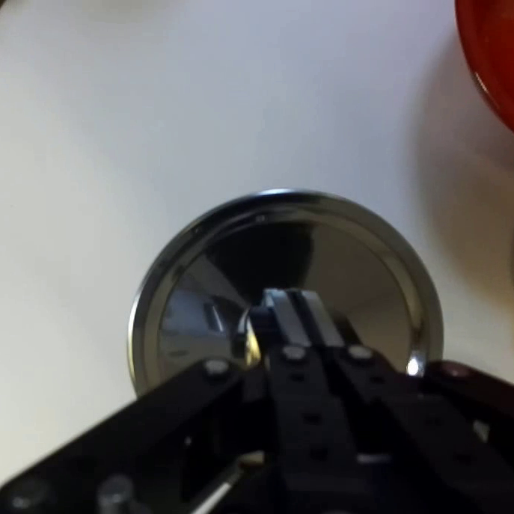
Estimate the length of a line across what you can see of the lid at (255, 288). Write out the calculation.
Actual span ≈ 9.9 cm
Edges: (136, 297), (428, 276)
Apparent span = √((428 - 136)² + (297 - 276)²) = 293 px
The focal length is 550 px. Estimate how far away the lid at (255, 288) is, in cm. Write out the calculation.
Distance = focal length · actual span / apparent span = 550 · 9.9 / 293 = 18.6 cm
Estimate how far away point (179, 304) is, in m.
0.189
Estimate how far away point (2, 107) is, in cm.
30.2
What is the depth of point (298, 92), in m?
0.285
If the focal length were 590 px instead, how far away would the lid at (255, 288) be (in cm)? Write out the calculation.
Distance = focal length · actual span / apparent span = 590 · 9.9 / 293 = 19.9 cm
